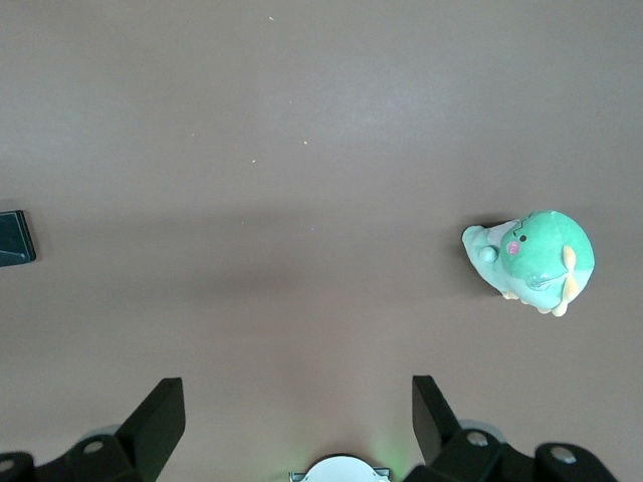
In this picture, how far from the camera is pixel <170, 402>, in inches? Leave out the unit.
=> 5.4
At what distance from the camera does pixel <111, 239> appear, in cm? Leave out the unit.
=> 61.8
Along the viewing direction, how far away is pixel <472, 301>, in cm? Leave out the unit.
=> 64.9
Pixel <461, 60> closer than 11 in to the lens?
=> nope
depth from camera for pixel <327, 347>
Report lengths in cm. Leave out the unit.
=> 66.6
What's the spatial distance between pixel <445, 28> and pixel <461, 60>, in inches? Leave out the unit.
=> 2.0
